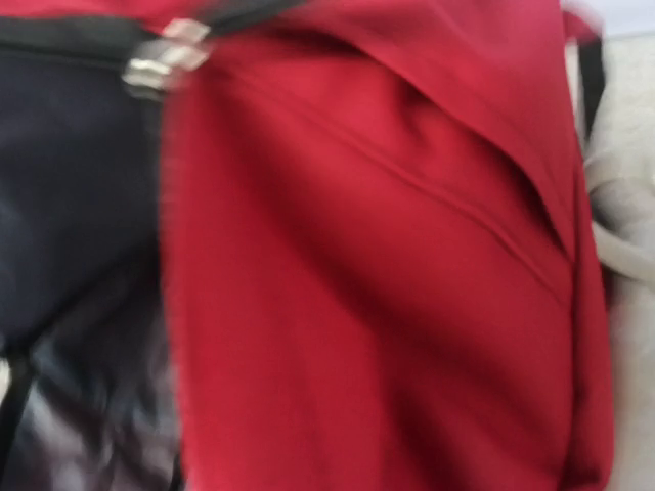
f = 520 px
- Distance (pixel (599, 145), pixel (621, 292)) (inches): 6
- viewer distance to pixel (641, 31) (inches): 18
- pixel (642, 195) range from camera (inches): 13
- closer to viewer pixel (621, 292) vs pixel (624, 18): pixel (621, 292)
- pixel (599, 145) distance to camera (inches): 15
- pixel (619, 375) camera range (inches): 10
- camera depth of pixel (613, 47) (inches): 17
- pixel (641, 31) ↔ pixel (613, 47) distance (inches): 2
